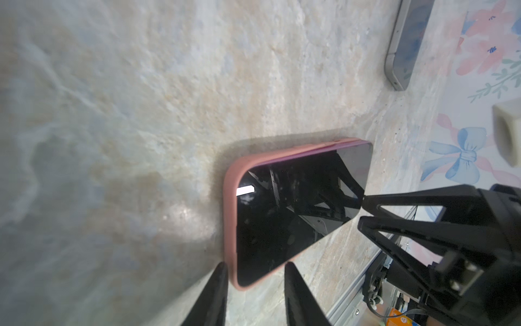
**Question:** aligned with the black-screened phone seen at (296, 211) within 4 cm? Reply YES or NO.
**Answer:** YES.

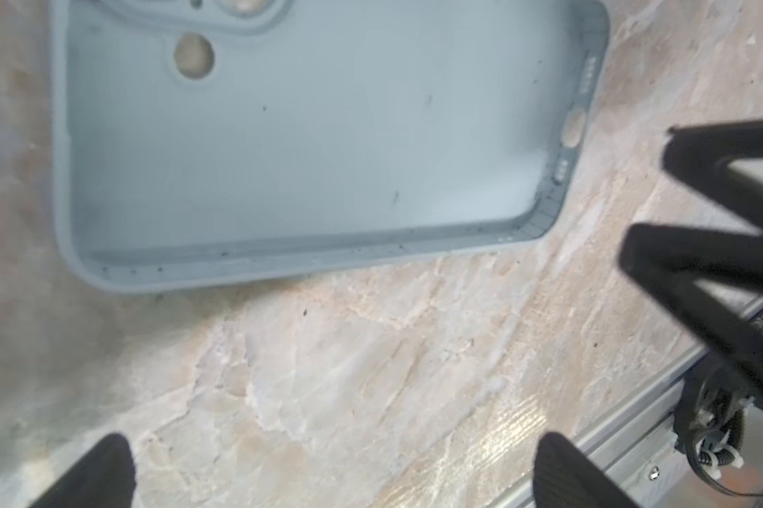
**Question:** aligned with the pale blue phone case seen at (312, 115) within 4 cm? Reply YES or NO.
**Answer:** NO.

